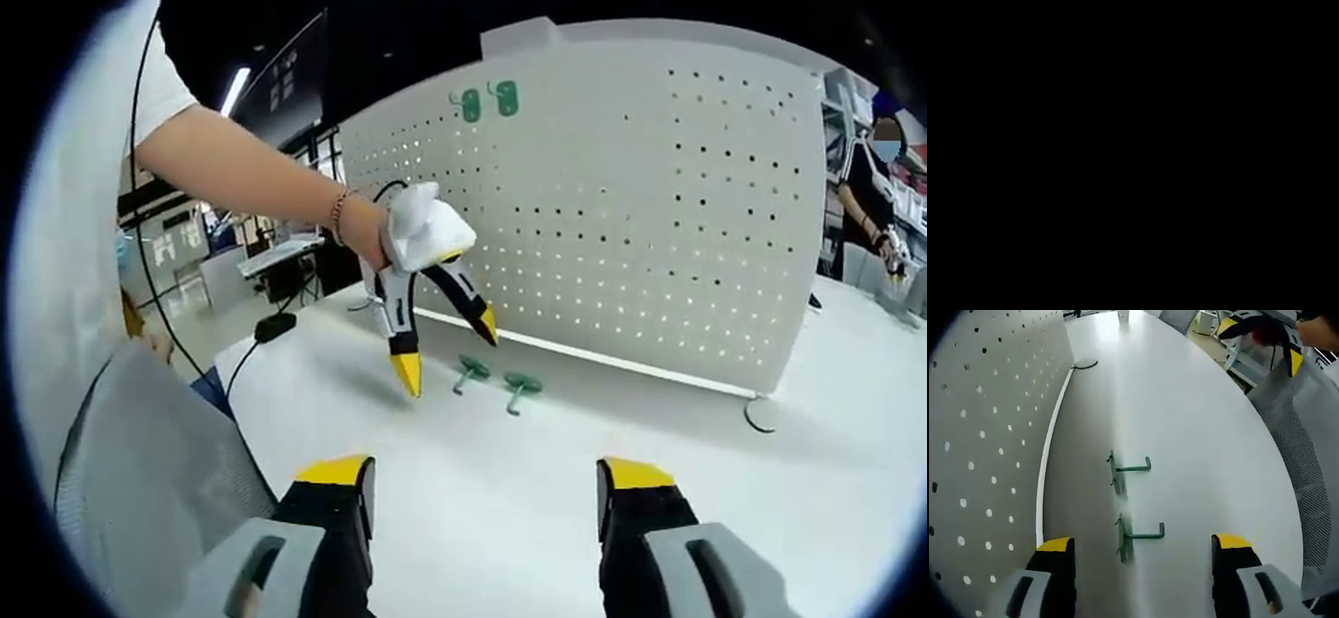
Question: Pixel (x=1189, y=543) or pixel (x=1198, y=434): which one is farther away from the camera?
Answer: Pixel (x=1198, y=434)

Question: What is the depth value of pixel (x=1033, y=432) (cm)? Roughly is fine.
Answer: 15 centimeters

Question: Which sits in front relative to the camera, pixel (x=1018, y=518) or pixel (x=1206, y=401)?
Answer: Pixel (x=1018, y=518)

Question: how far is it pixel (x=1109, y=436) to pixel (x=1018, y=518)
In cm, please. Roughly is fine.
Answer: 14 centimeters

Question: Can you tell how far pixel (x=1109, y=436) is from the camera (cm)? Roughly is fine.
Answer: 19 centimeters

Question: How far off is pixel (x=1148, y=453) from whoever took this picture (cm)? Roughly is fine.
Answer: 17 centimeters

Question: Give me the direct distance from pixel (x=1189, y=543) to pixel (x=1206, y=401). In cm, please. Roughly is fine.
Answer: 21 centimeters

